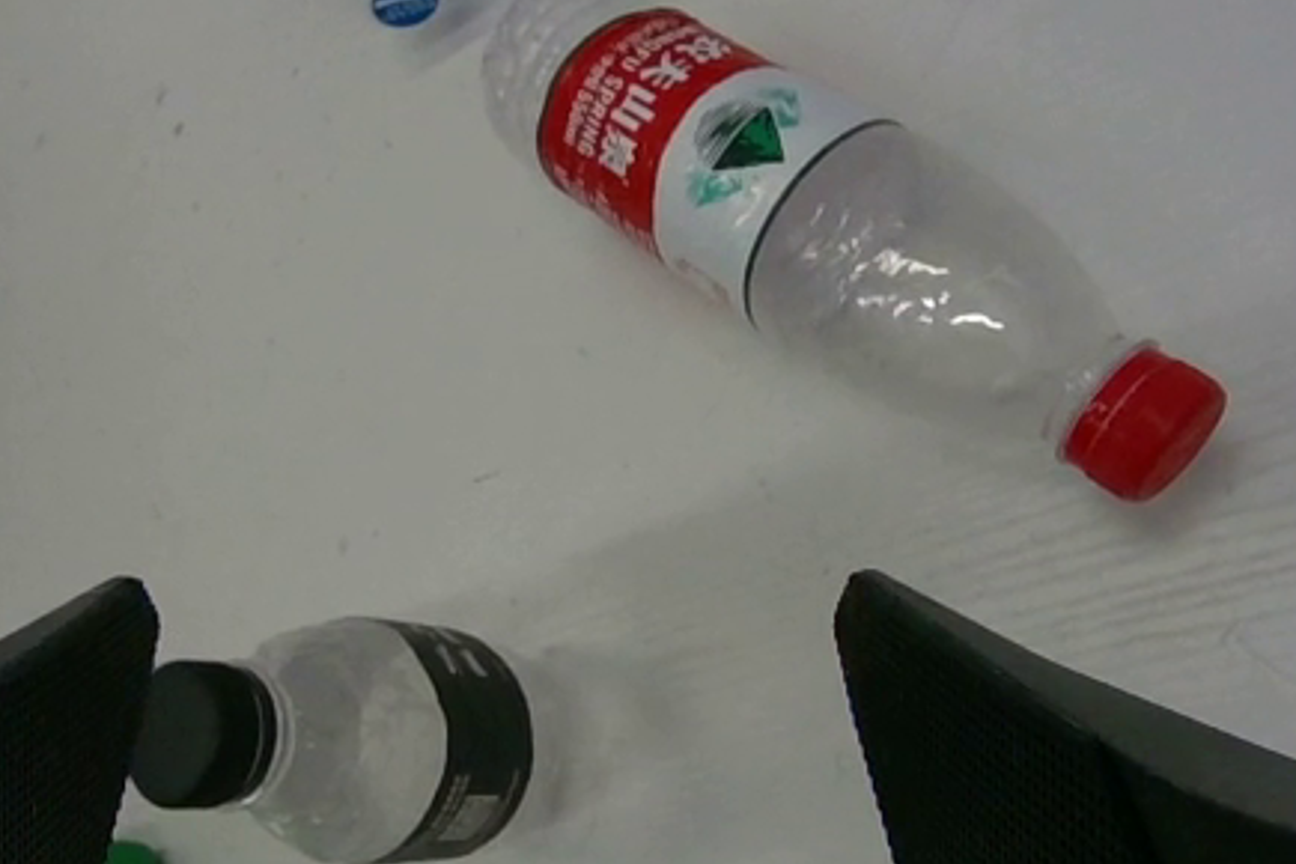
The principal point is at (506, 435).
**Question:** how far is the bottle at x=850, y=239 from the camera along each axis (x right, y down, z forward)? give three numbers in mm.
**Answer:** [82, -47, 280]

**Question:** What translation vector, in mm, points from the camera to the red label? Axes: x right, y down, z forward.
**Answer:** [32, -94, 321]

